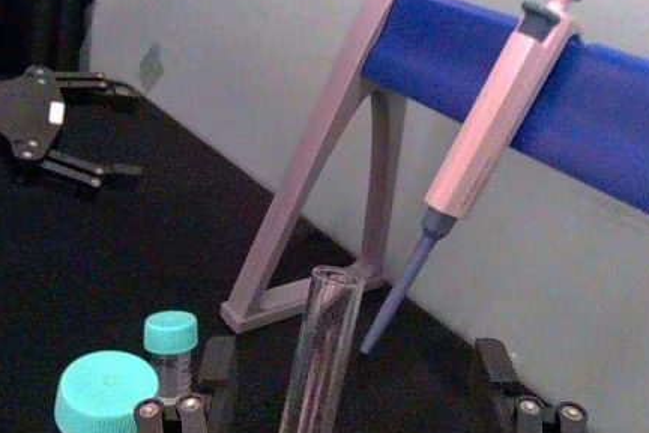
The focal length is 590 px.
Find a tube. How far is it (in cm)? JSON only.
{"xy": [314, 385], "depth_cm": 20.2}
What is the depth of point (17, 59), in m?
0.950
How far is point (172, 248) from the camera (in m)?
0.523
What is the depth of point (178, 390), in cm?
24.7
